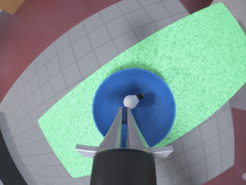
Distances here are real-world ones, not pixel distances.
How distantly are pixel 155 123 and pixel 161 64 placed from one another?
4.40 inches

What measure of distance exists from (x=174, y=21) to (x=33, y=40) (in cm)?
169.0

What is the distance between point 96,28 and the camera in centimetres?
23.2

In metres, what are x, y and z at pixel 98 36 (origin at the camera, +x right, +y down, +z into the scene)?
(-0.055, -0.124, 0.232)

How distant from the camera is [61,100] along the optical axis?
0.252m

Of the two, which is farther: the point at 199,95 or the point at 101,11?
the point at 101,11

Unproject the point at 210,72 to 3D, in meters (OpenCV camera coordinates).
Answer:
(0.182, -0.042, 0.188)

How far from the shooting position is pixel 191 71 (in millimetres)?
197

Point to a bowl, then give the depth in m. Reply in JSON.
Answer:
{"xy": [146, 111], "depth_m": 0.212}

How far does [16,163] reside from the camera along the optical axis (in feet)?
1.159

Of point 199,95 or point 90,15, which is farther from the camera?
point 90,15

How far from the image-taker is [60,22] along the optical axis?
3.282ft

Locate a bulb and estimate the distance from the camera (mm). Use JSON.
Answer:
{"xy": [132, 100], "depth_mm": 193}

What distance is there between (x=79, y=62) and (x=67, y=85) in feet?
0.204

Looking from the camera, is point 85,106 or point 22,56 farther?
point 22,56

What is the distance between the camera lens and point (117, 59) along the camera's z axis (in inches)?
8.78

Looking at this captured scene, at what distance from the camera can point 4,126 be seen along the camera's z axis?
347 millimetres

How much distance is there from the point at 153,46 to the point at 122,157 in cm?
20.3

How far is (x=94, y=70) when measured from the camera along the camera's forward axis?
23.6 cm
